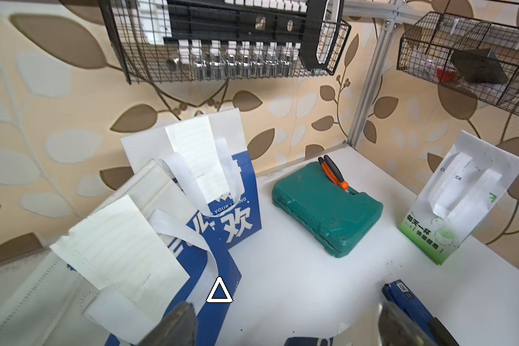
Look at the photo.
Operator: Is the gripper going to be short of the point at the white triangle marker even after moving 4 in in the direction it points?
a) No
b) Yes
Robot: b
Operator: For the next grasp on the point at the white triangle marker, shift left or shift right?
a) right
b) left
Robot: b
